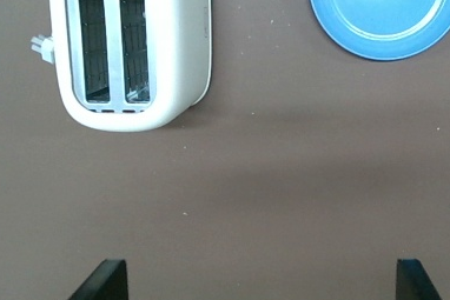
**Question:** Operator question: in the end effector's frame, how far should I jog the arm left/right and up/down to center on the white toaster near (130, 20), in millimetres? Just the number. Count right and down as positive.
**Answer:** (-158, -114)

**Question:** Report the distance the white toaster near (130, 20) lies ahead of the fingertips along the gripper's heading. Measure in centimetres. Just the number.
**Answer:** 31.7

